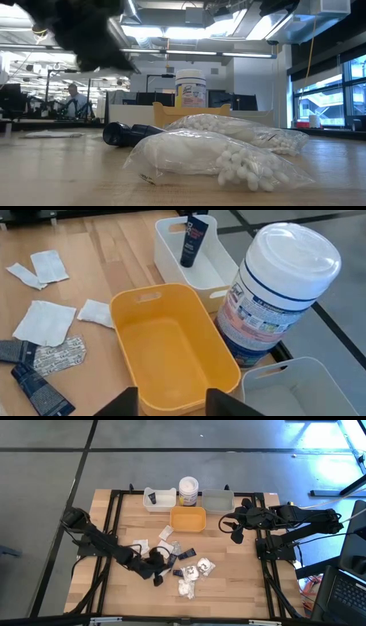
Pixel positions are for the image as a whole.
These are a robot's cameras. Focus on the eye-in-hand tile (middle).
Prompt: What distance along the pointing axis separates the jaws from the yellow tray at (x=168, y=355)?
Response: 33.8cm

